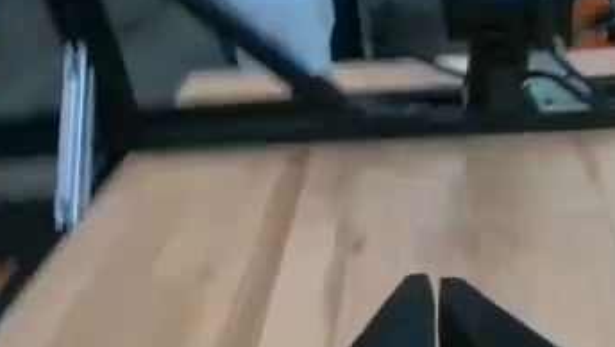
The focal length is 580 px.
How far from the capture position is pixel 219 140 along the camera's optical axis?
573 mm

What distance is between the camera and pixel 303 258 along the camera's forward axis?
0.416m

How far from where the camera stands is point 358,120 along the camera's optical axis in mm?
541

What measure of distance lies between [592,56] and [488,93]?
0.208 meters

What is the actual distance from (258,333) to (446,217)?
16.4cm

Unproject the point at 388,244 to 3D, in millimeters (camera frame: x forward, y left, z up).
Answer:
(414, -59, -51)

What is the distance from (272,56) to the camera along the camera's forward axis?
533mm

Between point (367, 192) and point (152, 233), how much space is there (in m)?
0.172

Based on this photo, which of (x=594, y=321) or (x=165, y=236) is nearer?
(x=594, y=321)

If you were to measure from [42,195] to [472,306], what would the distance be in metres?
0.567

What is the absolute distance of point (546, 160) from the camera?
1.545ft

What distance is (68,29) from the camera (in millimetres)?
533

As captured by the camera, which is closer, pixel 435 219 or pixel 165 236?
pixel 435 219

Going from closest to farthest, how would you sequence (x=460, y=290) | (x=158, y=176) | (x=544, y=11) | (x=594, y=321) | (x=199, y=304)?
(x=460, y=290)
(x=594, y=321)
(x=199, y=304)
(x=544, y=11)
(x=158, y=176)

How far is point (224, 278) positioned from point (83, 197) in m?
0.176

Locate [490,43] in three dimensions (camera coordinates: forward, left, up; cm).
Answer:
(48.5, -15.7, 11.0)

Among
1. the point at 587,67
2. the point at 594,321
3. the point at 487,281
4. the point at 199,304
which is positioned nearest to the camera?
the point at 594,321

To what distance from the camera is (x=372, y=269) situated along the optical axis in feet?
1.293

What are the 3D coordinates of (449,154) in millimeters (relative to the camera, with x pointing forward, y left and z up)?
(503, -126, 16)

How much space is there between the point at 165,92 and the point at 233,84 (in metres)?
0.074

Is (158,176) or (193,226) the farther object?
(158,176)

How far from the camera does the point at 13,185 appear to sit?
2.035ft

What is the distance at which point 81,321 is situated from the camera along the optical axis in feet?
1.309
